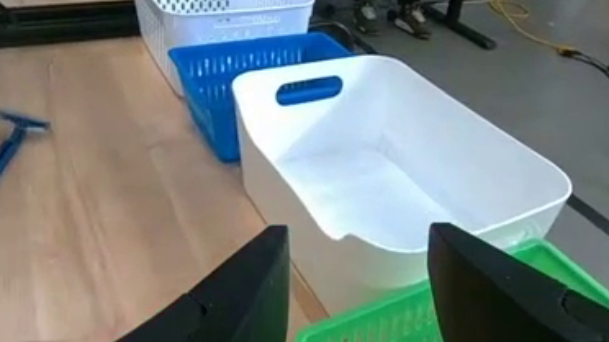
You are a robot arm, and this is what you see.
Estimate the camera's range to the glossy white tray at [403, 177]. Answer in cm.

Approx. 41.6 cm

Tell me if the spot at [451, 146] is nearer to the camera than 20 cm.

No

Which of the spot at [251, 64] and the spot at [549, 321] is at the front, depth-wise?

The spot at [549, 321]

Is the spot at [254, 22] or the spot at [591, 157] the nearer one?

The spot at [254, 22]

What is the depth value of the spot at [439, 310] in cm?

Approx. 9.8 cm

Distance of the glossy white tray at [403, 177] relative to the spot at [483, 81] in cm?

Approx. 244.5 cm

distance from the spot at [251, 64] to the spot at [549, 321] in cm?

Approx. 45.3 cm

